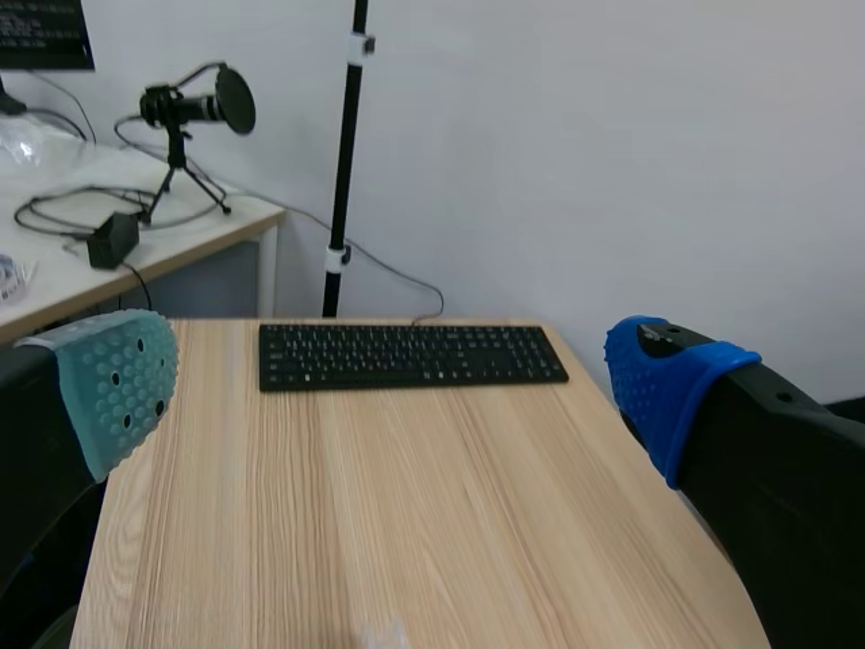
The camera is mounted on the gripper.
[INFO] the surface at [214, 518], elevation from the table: 0 cm
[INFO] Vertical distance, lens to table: 45 cm
